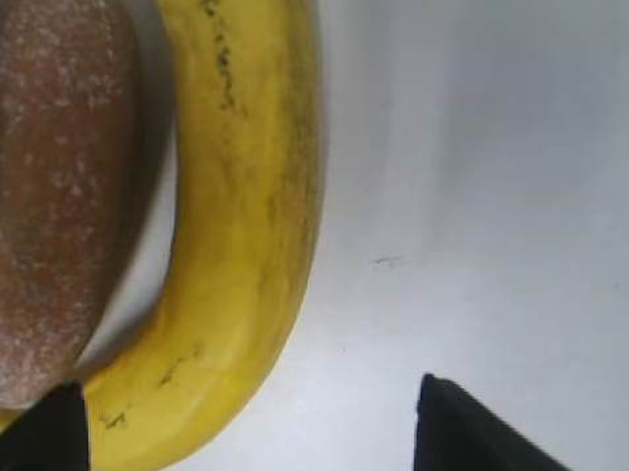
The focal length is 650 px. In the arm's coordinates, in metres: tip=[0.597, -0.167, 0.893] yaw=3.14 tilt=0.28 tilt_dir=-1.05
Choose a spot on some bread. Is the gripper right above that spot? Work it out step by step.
Bread: at (29, 211)
Spot straight below the gripper: (278, 338)
Gap right in the picture ≈ -0.062 m
Gap up in the picture ≈ 0.037 m
Picture right, in the arm's axes = (cos(yaw), sin(yaw)) = (cos(3.14), sin(3.14)) = (-1.000, 0.002)
Picture up, in the arm's axes = (-sin(yaw), cos(yaw)) = (-0.002, -1.000)
Move = gap right · picture right + gap up · picture up = -0.062 · (-1.000, 0.002) + 0.037 · (-0.002, -1.000) = (0.062, -0.037) m
New position = tip + move = (0.597, -0.167) + (0.062, -0.037) = (0.659, -0.204) m
Length of the move = √(0.062² + (-0.037)²) = 0.072 m
Lined up (within 0.02 m)? 0.072 ≥ 0.02, so no
